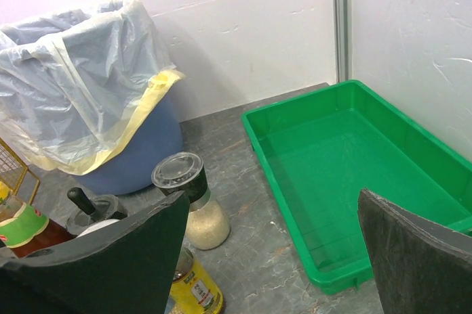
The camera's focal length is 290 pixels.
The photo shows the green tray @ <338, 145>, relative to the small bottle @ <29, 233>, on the right.
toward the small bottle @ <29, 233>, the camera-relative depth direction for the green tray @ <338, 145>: closer
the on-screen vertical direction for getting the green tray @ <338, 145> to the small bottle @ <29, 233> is down
